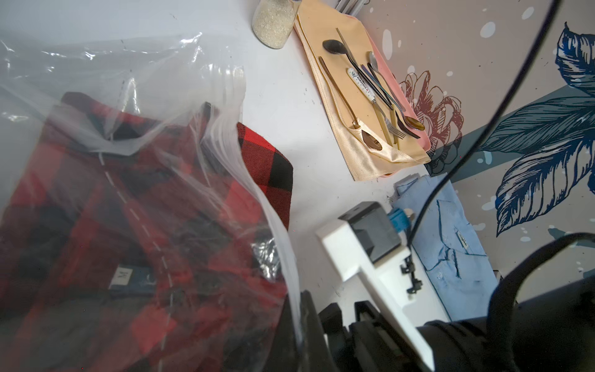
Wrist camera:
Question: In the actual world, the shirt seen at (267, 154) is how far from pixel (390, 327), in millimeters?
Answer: Approximately 186 millimeters.

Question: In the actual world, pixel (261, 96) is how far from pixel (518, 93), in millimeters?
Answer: Approximately 485 millimeters.

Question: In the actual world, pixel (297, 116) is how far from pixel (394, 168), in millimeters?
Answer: Approximately 211 millimeters.

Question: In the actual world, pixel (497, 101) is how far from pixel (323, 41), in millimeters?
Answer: Approximately 373 millimeters.

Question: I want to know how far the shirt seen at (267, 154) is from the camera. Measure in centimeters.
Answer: Approximately 24.3 centimeters.

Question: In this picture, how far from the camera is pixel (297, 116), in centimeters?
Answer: Approximately 33.3 centimeters.

